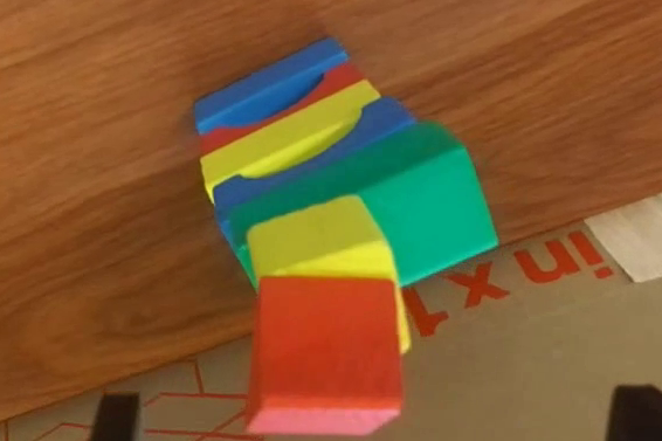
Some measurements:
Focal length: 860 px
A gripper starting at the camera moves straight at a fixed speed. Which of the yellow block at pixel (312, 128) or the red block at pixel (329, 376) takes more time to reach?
The yellow block.

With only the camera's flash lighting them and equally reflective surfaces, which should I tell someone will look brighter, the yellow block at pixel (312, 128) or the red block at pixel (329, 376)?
The red block.

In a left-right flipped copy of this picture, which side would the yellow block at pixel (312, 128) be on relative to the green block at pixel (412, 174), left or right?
Right.

